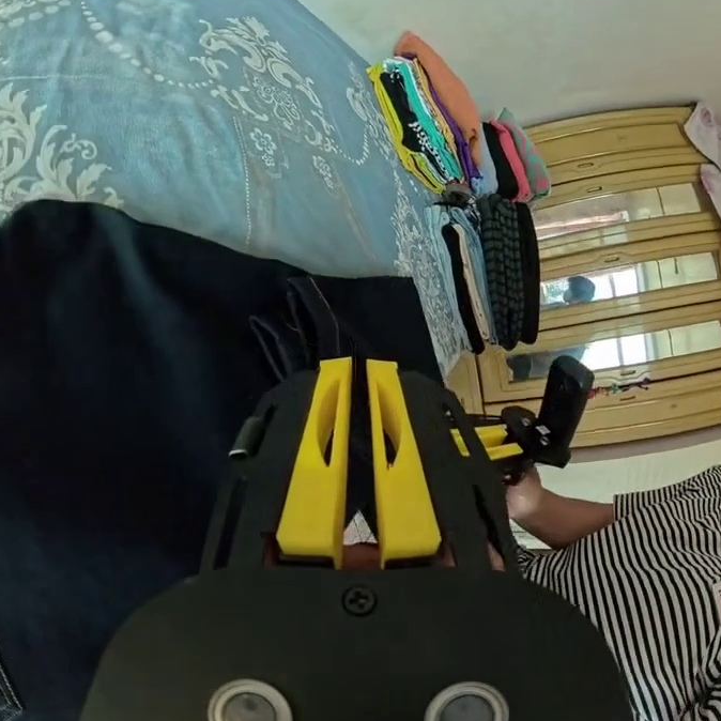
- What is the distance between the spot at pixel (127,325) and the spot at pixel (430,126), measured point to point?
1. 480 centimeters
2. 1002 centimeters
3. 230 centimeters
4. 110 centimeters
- 4
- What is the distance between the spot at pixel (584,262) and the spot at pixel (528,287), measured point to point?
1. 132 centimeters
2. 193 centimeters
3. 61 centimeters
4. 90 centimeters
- 1
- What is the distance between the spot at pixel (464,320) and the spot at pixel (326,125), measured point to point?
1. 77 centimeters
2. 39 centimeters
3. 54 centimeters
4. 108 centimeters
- 1
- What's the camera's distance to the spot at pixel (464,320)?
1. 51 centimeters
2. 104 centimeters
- 2
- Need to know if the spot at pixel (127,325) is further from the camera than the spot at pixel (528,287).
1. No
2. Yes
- 1
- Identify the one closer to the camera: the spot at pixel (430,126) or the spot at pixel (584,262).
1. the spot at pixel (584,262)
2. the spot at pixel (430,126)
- 2
